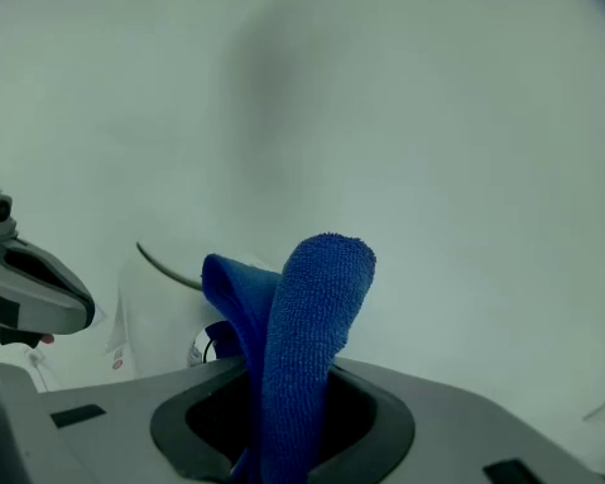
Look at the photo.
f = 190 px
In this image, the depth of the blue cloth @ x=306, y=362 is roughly 6.4 centimetres.
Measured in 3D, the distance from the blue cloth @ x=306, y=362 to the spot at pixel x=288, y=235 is 23.4 centimetres.
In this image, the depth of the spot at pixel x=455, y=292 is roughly 25.1 centimetres.
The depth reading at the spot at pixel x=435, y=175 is 23.2 centimetres.
